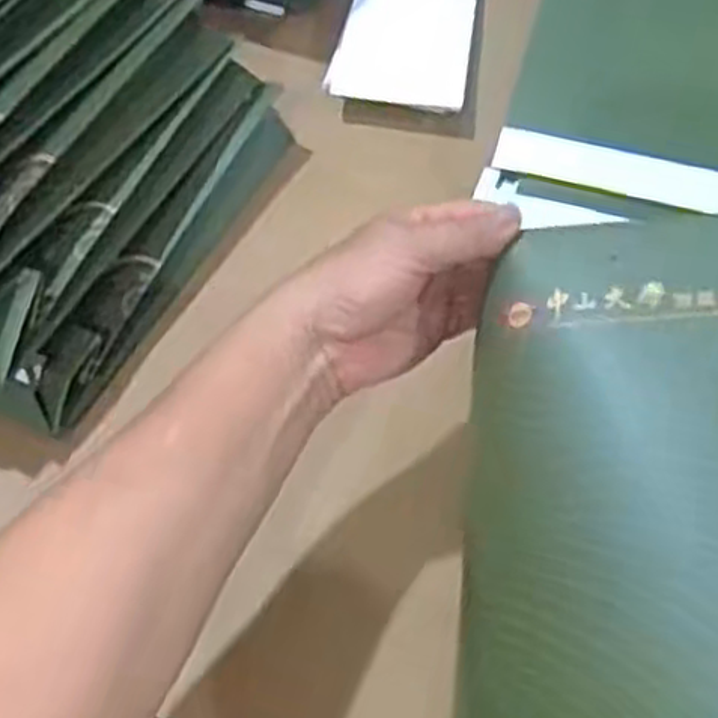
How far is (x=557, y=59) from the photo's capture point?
0.664 meters

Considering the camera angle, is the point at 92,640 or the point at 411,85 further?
the point at 411,85

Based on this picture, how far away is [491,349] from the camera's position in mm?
432

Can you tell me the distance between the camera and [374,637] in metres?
0.484

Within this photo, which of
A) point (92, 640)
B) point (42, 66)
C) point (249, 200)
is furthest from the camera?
point (249, 200)

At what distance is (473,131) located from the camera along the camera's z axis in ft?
2.233

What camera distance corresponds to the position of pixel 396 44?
69.3 cm

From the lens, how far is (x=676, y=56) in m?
0.657

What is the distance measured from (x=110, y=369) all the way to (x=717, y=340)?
1.064ft

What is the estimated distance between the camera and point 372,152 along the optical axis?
0.671 metres

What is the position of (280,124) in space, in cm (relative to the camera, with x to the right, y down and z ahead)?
(-5.3, -15.8, 66.4)

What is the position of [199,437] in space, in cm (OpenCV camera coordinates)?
(-6.1, 3.0, 38.4)

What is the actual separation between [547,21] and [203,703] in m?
0.492

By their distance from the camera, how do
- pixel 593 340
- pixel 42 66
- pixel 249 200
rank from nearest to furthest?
pixel 593 340, pixel 42 66, pixel 249 200

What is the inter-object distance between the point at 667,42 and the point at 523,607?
43.1 cm

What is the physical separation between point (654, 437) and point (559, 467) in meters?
0.041

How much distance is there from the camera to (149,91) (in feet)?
1.840

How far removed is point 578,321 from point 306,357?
11.5cm

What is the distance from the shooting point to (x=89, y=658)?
33.8 cm

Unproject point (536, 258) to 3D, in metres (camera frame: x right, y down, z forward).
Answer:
(0.077, -0.043, 0.422)

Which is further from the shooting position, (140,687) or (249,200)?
(249,200)

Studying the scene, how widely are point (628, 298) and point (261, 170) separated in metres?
0.316
